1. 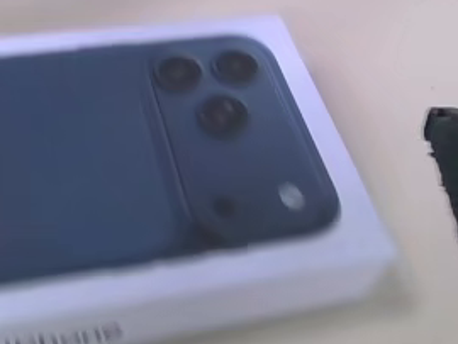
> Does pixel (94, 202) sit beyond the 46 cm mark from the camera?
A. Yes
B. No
B
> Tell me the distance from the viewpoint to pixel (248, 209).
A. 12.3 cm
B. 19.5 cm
B
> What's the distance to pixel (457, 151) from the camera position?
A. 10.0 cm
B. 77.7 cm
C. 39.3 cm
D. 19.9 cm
A
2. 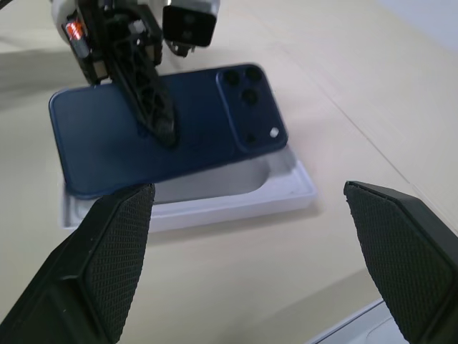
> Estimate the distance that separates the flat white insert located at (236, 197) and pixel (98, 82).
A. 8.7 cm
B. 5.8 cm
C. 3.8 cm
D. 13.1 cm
D
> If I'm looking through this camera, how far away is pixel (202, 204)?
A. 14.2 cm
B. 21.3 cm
B
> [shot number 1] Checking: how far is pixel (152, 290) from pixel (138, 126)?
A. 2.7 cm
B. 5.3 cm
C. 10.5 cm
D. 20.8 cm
B
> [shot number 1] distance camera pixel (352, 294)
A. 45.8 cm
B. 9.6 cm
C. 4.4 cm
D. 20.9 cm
D
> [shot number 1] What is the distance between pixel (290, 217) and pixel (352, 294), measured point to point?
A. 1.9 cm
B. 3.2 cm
B
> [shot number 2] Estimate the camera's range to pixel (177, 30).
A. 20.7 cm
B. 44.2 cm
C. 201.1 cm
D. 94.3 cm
A
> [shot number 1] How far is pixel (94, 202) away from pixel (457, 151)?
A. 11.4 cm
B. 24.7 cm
A
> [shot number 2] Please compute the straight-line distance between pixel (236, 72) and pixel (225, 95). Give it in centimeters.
2.1 cm
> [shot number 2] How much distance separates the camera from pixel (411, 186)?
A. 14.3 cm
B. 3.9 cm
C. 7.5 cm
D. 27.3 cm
D
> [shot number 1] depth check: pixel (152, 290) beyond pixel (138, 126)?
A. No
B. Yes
A
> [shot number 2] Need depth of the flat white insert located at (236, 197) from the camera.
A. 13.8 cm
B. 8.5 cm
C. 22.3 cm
C
